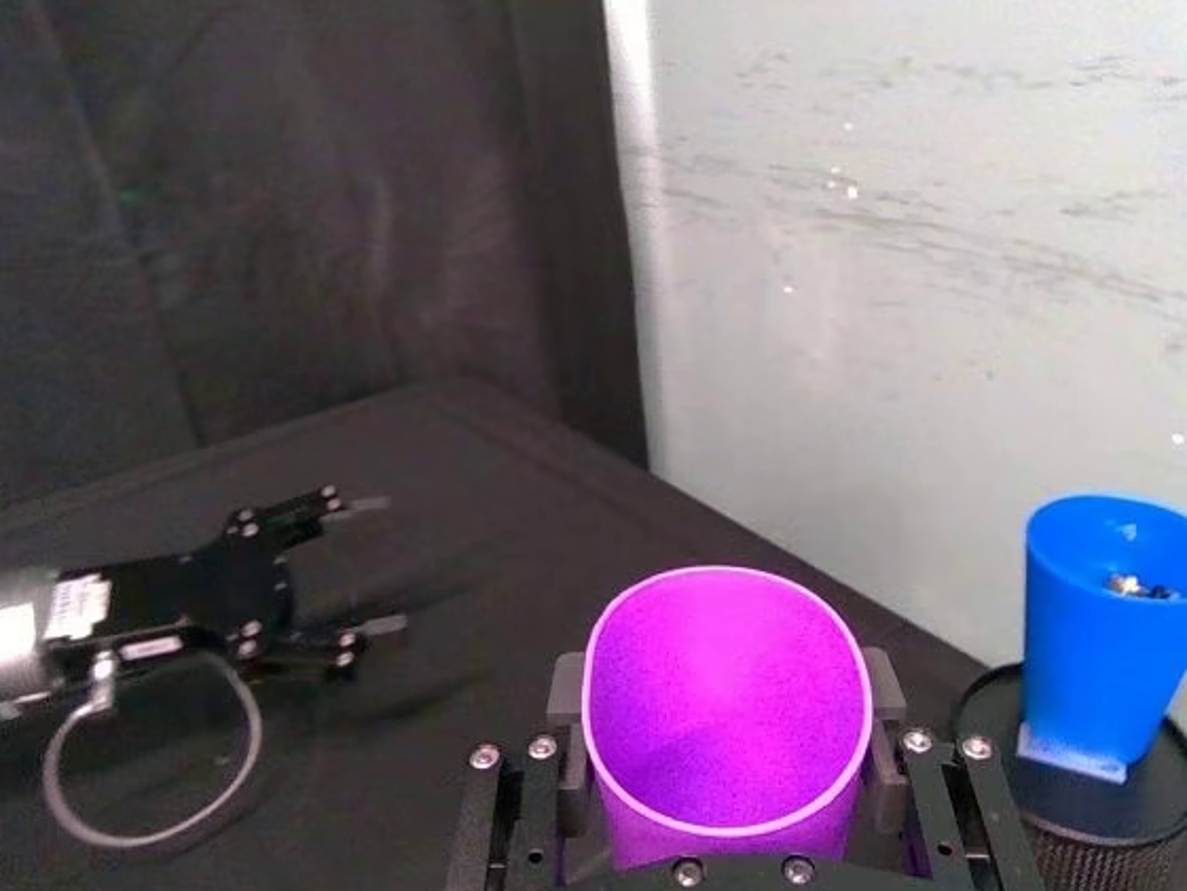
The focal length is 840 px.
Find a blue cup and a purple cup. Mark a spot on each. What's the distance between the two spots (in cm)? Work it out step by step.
Blue cup: at (1107, 652), depth ≈ 26.4 cm
Purple cup: at (726, 684), depth ≈ 16.7 cm
Offset across the image ≈ 13.1 cm
Depth offset = 26.4 - 16.7 = 9.7 cm
Straight-line distance = sqrt(offset across the image^2 + depth offset^2) = sqrt(13.1^2 + 9.7^2) = 16.3 cm
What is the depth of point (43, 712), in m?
0.48
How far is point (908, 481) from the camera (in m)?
0.83
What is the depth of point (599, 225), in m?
0.97
